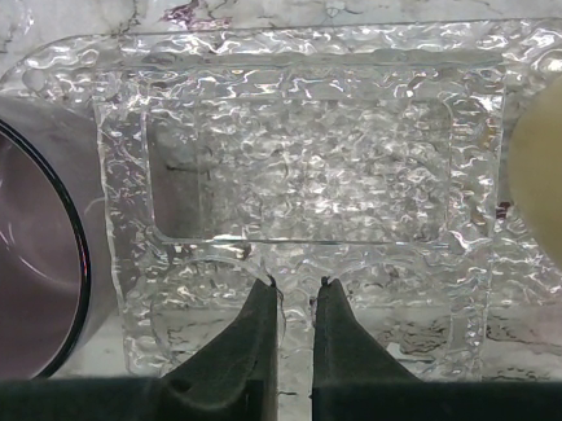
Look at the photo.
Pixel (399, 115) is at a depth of 12.5 cm.
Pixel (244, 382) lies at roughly 7.6 cm from the camera.
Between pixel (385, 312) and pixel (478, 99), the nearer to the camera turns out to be pixel (478, 99).
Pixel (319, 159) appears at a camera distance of 13.4 cm.
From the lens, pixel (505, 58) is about 19.4 cm away.
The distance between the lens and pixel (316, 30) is 20.2 cm.
